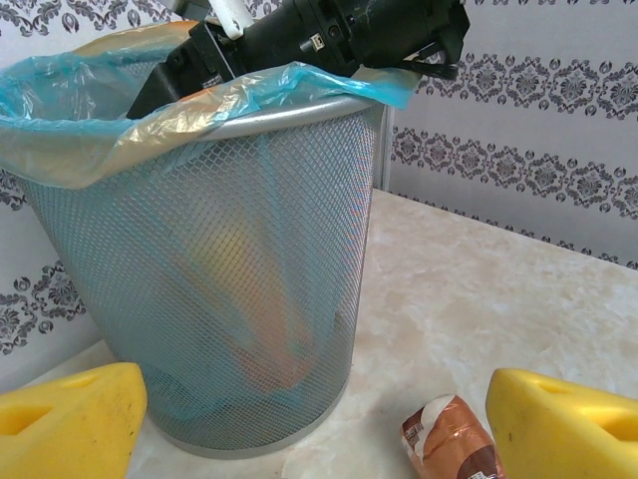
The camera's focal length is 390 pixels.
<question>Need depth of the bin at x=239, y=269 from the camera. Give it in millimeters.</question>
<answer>214 millimeters</answer>
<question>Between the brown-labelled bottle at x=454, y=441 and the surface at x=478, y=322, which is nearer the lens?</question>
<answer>the brown-labelled bottle at x=454, y=441</answer>
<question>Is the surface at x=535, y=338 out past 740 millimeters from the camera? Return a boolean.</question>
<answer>false</answer>
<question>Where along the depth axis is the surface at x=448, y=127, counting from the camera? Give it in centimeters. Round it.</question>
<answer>68 centimeters</answer>
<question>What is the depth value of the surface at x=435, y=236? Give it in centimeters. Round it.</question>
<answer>61 centimeters</answer>
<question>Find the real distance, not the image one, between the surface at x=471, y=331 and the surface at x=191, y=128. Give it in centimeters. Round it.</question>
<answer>39 centimeters</answer>
